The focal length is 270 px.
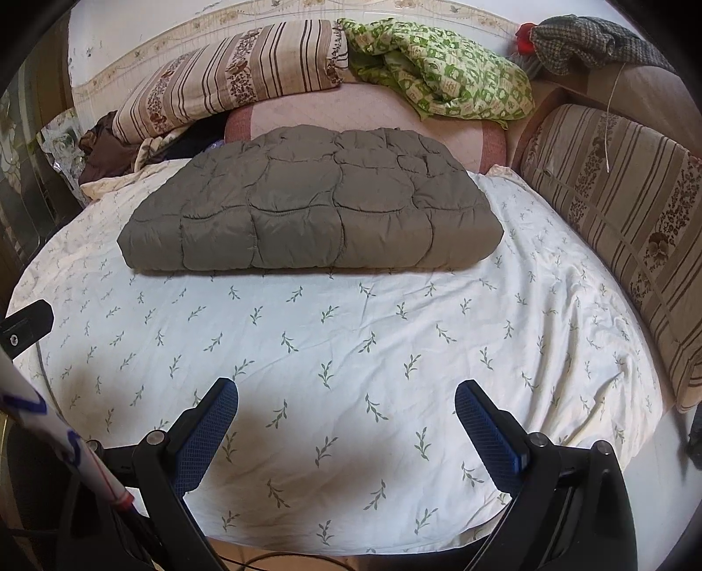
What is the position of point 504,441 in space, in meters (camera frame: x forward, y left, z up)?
(0.067, -0.050, -0.044)

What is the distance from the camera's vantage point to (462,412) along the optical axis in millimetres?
104

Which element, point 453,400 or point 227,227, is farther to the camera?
point 227,227

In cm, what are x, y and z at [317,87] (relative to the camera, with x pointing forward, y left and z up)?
(56.1, 8.1, 59.2)

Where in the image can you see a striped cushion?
[614,211]

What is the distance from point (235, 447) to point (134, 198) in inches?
28.90

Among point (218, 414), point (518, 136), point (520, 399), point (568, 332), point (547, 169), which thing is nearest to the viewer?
point (218, 414)

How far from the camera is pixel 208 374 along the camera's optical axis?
23.8 centimetres

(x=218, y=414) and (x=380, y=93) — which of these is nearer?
(x=218, y=414)

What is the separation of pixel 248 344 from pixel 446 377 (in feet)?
0.658

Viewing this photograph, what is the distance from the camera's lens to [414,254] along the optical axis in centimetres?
30.8

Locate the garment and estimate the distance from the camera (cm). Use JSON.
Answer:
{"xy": [307, 211], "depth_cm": 28.8}

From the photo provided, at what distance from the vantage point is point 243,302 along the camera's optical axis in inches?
12.11

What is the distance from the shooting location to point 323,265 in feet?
1.059

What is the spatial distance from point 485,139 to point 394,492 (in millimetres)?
834

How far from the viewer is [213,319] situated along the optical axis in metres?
0.289

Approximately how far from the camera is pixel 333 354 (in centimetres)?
26.0

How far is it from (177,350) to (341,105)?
2.258 ft

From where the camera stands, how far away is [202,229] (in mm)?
284
